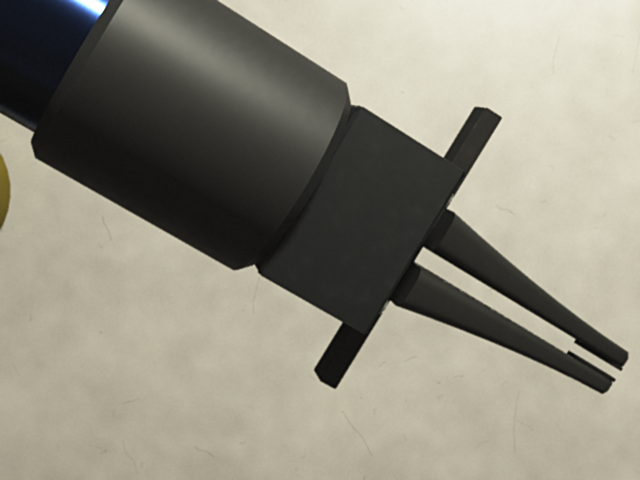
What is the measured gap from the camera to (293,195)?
9.80 inches

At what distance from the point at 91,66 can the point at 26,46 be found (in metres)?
0.017

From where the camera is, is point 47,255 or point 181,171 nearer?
point 181,171

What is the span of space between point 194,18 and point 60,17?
0.032 m

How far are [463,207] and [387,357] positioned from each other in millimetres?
91

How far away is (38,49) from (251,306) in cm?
30.9

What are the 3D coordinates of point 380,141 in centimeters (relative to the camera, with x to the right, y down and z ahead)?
(1.6, -2.6, 26.0)

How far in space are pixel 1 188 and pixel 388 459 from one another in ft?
0.817

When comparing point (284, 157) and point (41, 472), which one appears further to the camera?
point (41, 472)

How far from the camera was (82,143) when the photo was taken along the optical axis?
24.4 cm

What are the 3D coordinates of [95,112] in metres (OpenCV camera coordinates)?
(-0.054, -0.031, 0.238)

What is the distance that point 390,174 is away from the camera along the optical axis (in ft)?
0.861

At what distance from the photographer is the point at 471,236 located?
0.277 meters

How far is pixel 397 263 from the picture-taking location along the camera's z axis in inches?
10.51

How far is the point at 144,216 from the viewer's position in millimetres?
263

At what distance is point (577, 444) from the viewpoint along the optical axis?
534 millimetres

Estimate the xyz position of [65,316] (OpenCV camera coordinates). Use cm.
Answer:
(-13.7, 4.1, 53.3)

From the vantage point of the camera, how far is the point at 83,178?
0.840ft

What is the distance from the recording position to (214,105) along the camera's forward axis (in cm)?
24.2

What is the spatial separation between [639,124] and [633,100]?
0.013 metres

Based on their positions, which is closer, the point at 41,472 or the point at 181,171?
the point at 181,171
